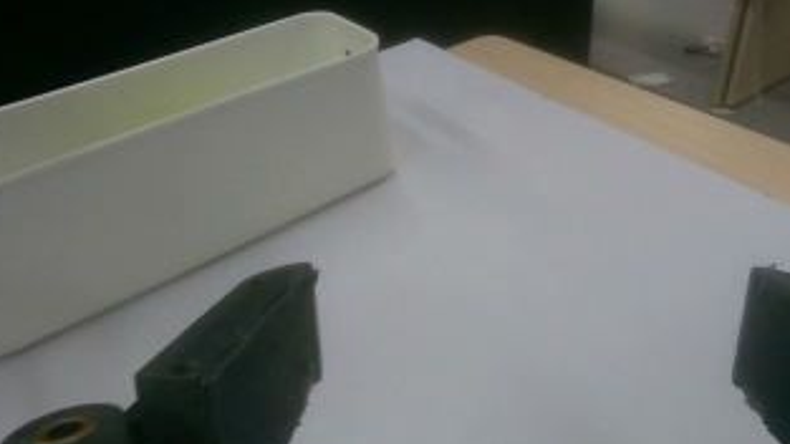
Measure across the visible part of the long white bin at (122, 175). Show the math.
Physical size ~ 12.9 cm
Edge pixels: (124, 72), (186, 269)
Apparent size = sqrt((186 - 124)**2 + (269 - 72)**2) = 207 px
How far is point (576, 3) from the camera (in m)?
1.369
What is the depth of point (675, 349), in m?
0.267
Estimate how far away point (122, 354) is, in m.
0.291
